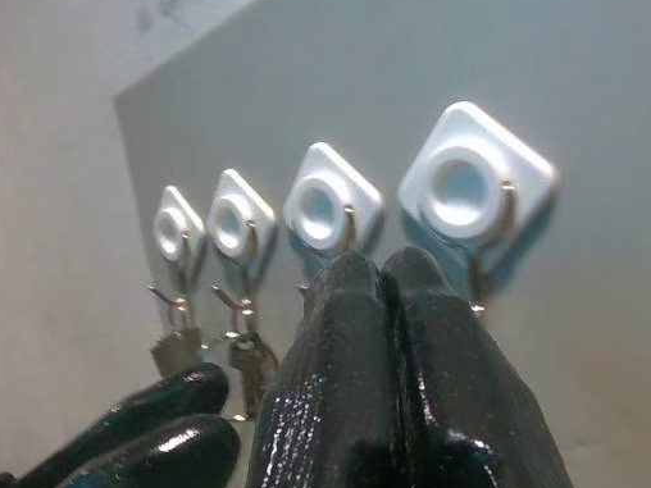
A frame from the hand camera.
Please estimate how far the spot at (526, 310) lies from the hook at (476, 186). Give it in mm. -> Approximately 40 mm.
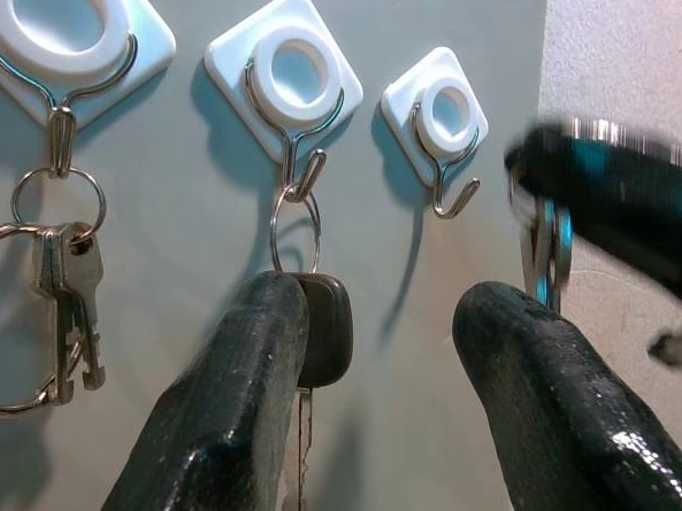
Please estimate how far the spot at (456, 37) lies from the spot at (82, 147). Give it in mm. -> Approximately 143 mm.
